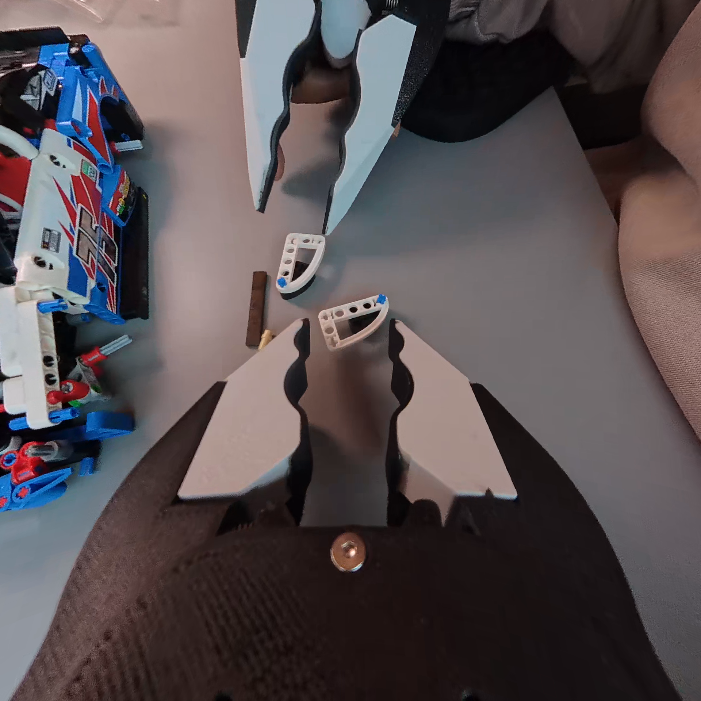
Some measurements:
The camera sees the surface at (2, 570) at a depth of 13.1 cm.
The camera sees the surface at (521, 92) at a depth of 21.9 cm.
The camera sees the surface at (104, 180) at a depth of 17.6 cm.
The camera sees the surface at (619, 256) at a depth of 17.8 cm.
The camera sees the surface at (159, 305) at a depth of 17.6 cm.
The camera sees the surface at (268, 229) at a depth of 19.4 cm.
